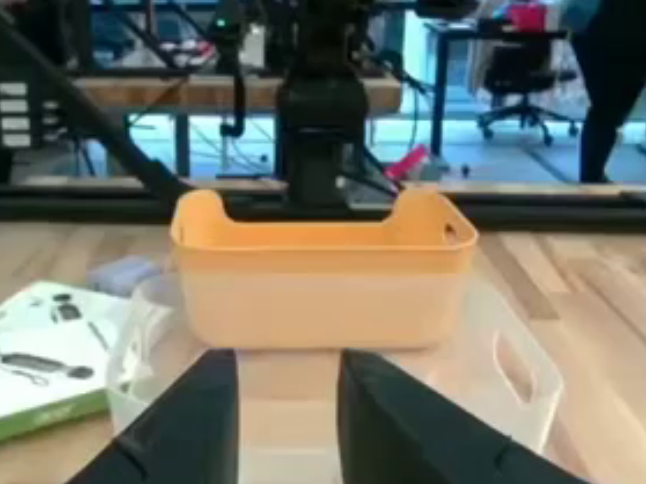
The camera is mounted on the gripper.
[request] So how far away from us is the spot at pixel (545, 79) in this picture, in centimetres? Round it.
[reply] 389 centimeters
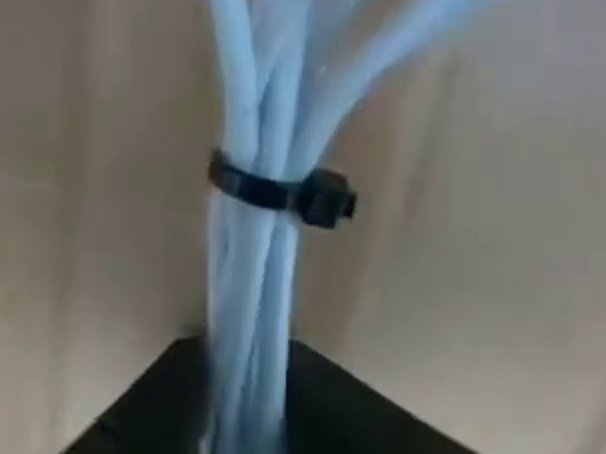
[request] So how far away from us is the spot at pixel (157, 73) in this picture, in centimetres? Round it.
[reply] 9 centimeters
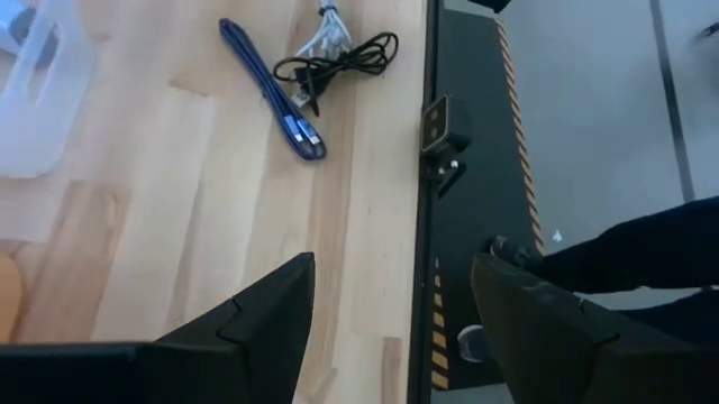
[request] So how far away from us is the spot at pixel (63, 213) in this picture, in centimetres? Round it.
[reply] 26 centimeters
